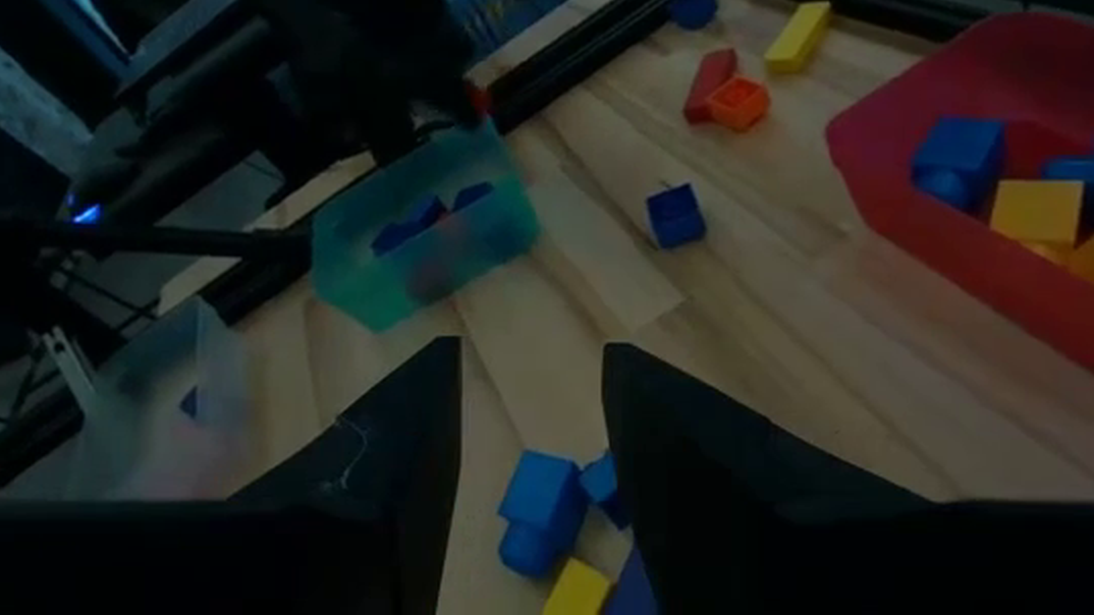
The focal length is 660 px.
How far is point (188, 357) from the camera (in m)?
0.64
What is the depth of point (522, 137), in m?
0.65
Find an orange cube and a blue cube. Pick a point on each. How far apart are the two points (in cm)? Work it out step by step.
Orange cube: pixel (740, 98), depth ≈ 49.1 cm
Blue cube: pixel (677, 218), depth ≈ 44.0 cm
Difference in the image plane ≈ 11.2 cm
Depth difference = 49.1 - 44.0 = 5.1 cm
Total distance = √(difference in the image plane² + depth difference²) = √(11.2² + 5.1²) = 12.3 cm
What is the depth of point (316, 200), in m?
0.77
